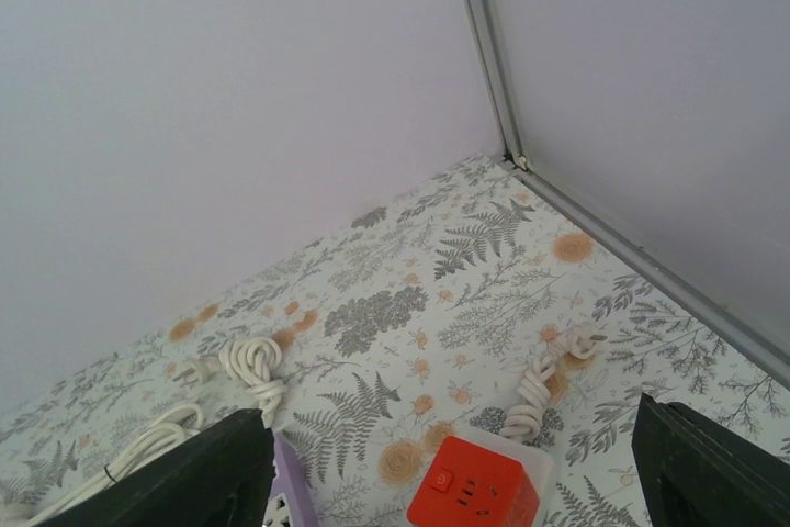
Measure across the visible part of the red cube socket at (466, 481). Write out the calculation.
Physical size: about 6.9 cm
Edge pixels: (422, 481), (531, 481)
Apparent size = 531 - 422 = 109 px
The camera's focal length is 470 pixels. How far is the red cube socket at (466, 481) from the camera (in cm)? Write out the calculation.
Distance = focal length * physical size / apparent size = 470 * 6.9 / 109 = 29.8 cm
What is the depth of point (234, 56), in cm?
52.1
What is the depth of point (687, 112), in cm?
39.3
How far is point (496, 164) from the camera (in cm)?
69.7
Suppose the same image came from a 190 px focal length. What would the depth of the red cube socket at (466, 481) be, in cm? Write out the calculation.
Distance = focal length * physical size / apparent size = 190 * 6.9 / 109 = 12.0 cm
